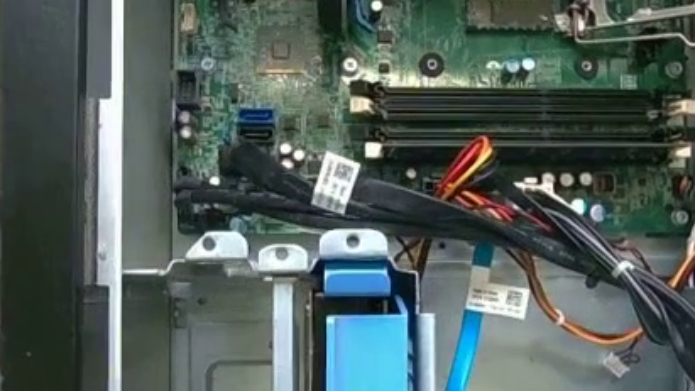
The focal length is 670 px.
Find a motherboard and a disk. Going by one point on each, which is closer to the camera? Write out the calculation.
Motherboard: at (503, 5), depth ~ 32.0 cm
Disk: at (369, 361), depth ~ 17.0 cm
Comparison: 17.0 < 32.0
Closer: disk
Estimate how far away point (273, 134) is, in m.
0.31
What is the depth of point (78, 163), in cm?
15.3
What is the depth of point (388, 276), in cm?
16.8
